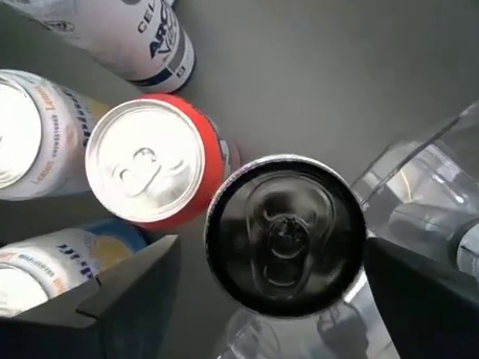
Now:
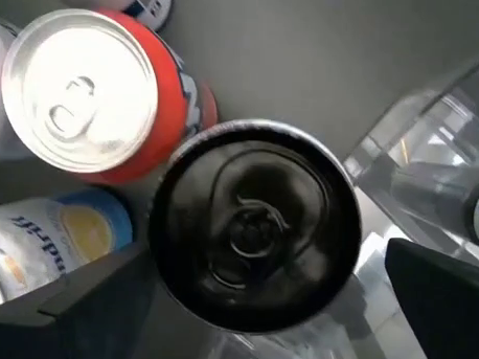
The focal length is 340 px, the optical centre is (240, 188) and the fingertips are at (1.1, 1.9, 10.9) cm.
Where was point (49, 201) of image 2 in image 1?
[84, 231]
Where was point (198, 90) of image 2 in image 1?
[229, 147]
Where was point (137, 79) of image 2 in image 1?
[188, 147]
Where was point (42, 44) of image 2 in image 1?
[114, 123]
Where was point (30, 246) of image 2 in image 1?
[72, 269]
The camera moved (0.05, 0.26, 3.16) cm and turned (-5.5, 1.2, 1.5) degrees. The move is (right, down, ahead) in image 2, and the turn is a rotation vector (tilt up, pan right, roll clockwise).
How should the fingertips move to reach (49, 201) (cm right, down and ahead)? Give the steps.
Match in image 1: (84, 231)
Lens distortion: small
Corrected for the turn = (84, 231) rotated by (5.5, -1.2, -1.5) degrees = (77, 203)
Disparity in x = 77 - 49 = 28 px
Pixels from centre = 77 - 240 = -163 px
Depth = (focal length × move right - pixels from centre × move ahead) / disparity = (340 × 0.05 - (-163) × 3.16) / 28 = (17 - (-515.08)) / 28 = 532.08 / 28 = 19.0 cm
Right of the camera = (x - centre x) × depth / focal length = (49 - 240) × 19.0 / 340 = -10.7 cm
Down from the camera = (y - centre y) × depth / focal length = (201 - 188) × 19.0 / 340 = 0.7 cm
Offset = (right, down, depth) - fingertips = (-10.7, 0.7, 19.0) - (1.1, 1.9, 10.9) = (-11.8, -1.2, 8.1) cm
Between the fingers? no
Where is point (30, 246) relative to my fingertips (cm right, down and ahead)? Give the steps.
Match in image 1: (72, 269)
Lens distortion: small
Corrected for the turn = (72, 269) rotated by (5.5, -1.2, -1.5) degrees = (68, 240)
Disparity in x = 68 - 30 = 38 px
Pixels from centre = 68 - 240 = -172 px
Depth = (focal length × move right - pixels from centre × move ahead) / disparity = (340 × 0.05 - (-172) × 3.16) / 38 = (17 - (-543.52)) / 38 = 560.52 / 38 = 14.8 cm
Right of the camera = (x - centre x) × depth / focal length = (30 - 240) × 14.8 / 340 = -9.1 cm
Down from the camera = (y - centre y) × depth / focal length = (246 - 188) × 14.8 / 340 = 2.5 cm
Offset = (right, down, depth) - fingertips = (-9.1, 2.5, 14.8) - (1.1, 1.9, 10.9) = (-10.2, 0.6, 3.9) cm
Between the fingers? no
